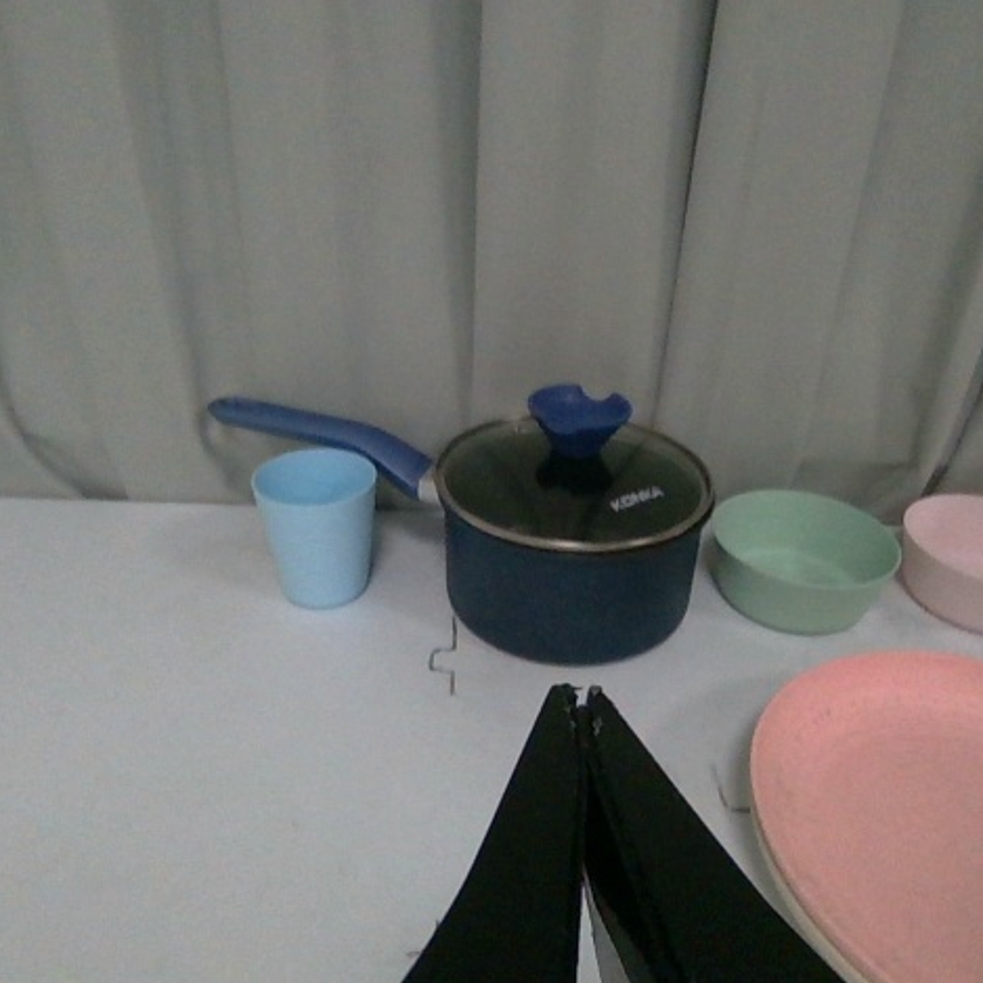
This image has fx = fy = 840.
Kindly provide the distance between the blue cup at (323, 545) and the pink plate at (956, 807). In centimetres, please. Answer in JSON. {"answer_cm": 36.5}
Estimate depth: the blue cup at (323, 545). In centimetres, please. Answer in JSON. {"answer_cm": 51.0}
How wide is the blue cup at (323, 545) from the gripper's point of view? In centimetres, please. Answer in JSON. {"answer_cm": 6.4}
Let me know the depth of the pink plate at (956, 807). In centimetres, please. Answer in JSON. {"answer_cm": 40.0}
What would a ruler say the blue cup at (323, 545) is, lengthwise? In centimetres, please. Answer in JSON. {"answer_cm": 10.3}
